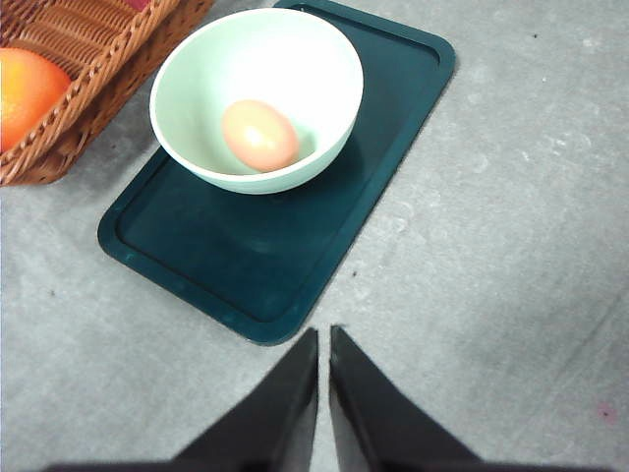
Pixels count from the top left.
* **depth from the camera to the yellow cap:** not found
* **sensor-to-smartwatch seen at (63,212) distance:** no smartwatch in view
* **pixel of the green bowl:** (257,97)
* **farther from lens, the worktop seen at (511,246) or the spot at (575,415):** the worktop seen at (511,246)
